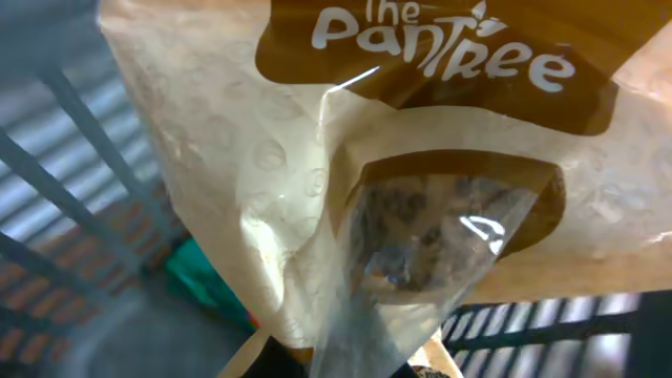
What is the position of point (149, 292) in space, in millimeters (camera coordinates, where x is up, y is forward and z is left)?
(-96, 318, 177)

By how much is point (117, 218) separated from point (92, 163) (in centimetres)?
5.8

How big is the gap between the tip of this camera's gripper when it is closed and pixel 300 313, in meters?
0.02

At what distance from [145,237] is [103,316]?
0.08 meters

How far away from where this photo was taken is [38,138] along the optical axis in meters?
0.18

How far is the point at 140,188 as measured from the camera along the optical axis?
0.26 m

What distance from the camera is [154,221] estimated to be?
0.953 feet

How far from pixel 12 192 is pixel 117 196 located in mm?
64

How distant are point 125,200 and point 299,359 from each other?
24.6 cm

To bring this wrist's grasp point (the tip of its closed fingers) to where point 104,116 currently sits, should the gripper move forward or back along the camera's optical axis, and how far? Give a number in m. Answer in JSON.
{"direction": "forward", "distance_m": 0.110}

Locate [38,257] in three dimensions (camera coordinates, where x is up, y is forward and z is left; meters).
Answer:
(-0.045, 0.222, 0.198)

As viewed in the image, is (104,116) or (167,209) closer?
(104,116)

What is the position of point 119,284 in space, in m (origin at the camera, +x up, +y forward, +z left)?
(-0.082, 0.295, 0.191)

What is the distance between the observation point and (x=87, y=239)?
247 millimetres

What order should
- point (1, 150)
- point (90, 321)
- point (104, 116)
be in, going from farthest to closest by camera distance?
point (90, 321) → point (104, 116) → point (1, 150)

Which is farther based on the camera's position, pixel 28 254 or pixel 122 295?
pixel 122 295

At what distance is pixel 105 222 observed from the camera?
9.86 inches

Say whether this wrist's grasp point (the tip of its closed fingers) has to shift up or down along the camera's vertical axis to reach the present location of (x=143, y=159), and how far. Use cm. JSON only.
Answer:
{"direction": "up", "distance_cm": 5.6}

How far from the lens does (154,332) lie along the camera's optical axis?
31.6 centimetres

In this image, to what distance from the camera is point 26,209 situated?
198 millimetres

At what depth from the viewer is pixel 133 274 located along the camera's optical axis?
302 mm

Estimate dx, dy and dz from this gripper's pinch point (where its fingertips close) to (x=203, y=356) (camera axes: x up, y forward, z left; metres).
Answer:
(-0.120, 0.218, 0.124)

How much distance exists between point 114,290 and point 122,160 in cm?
13.2

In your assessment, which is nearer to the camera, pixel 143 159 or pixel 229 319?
pixel 143 159

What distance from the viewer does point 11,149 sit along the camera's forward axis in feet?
0.57

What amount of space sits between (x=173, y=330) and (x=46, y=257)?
0.13 meters

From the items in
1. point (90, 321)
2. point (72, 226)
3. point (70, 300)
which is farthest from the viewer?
point (90, 321)
